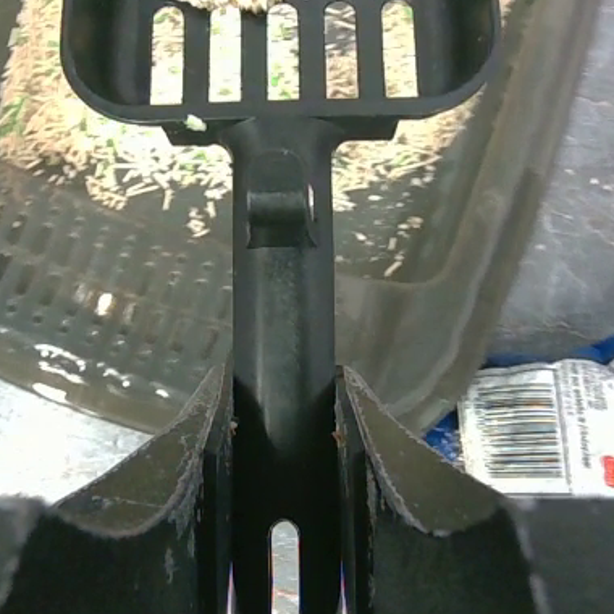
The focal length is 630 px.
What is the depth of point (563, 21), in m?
0.23
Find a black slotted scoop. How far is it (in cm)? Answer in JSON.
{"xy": [281, 142], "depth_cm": 13.8}
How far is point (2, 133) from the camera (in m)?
0.30
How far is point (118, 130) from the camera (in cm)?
30.3
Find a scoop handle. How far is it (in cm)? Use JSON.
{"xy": [285, 362], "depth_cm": 13.0}
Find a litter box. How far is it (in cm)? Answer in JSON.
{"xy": [94, 304], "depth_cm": 22.8}
